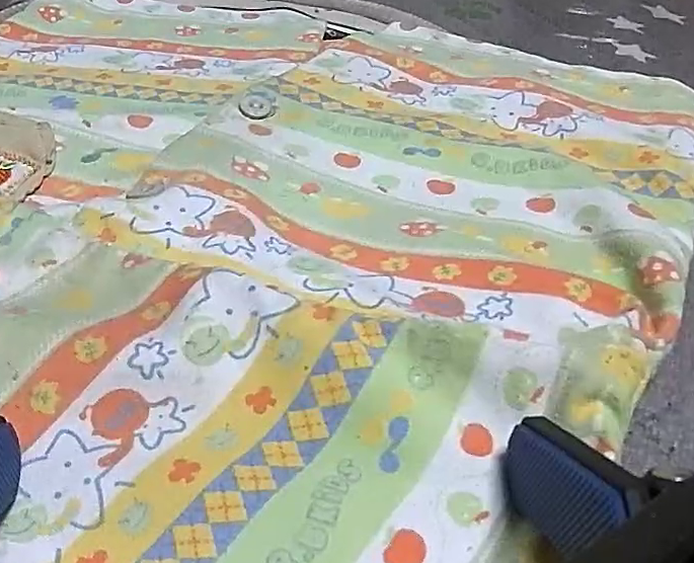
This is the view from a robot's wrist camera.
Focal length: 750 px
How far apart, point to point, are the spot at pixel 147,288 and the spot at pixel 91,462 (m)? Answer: Approximately 0.053 metres
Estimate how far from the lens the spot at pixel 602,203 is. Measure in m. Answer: Approximately 0.223 metres
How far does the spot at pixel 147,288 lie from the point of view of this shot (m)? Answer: Approximately 0.182 metres
